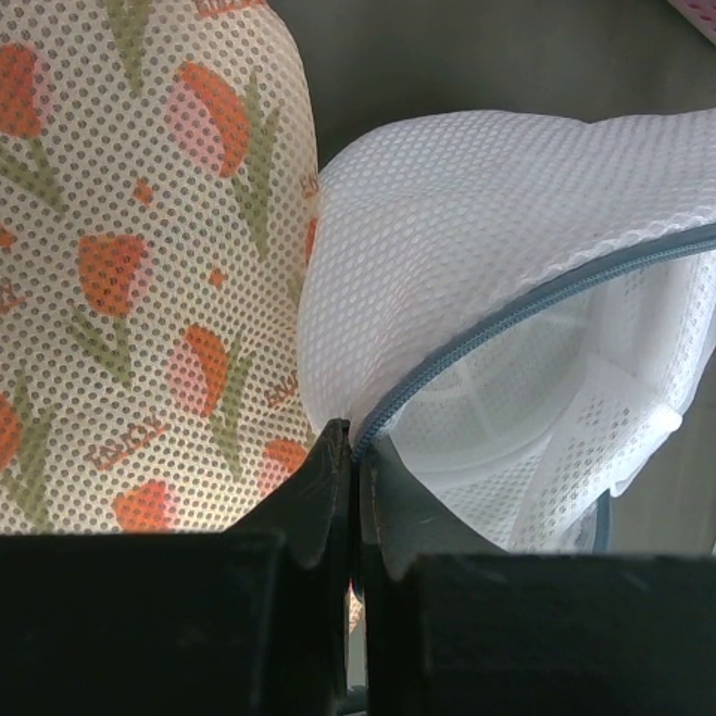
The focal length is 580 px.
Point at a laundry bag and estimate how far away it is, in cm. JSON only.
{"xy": [515, 294], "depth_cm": 12.3}
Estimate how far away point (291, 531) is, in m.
0.080
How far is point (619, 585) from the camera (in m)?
0.032
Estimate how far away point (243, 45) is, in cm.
16.2
